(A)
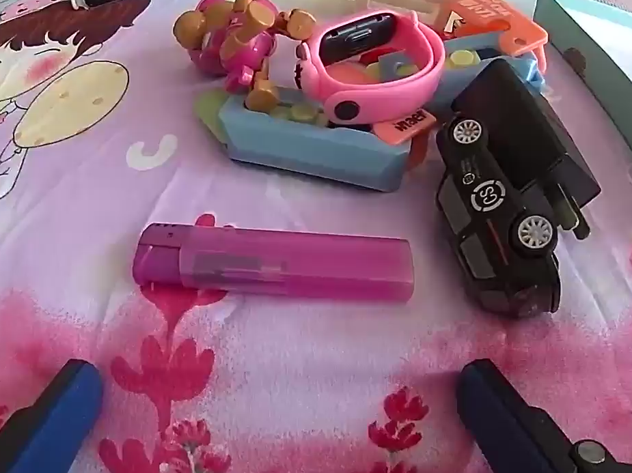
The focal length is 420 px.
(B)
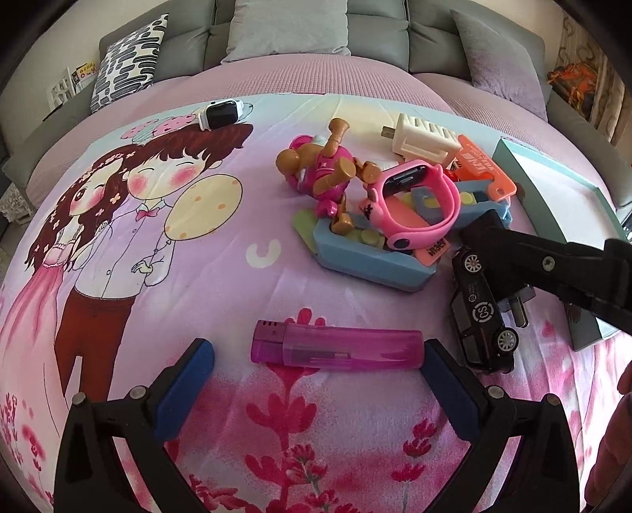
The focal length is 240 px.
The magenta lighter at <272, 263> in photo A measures 2 centimetres across.
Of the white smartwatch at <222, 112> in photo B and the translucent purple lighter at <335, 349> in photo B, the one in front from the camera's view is the translucent purple lighter.
